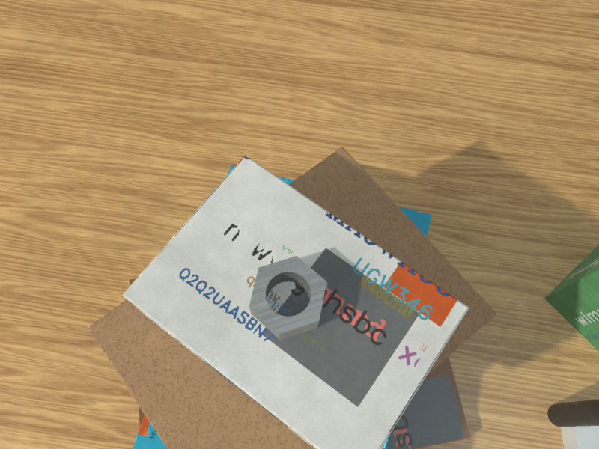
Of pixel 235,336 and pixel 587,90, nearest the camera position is pixel 235,336.
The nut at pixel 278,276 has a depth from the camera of 20.4 centimetres.
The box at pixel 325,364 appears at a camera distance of 20.3 centimetres.
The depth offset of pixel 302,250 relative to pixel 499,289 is -14.4 centimetres.
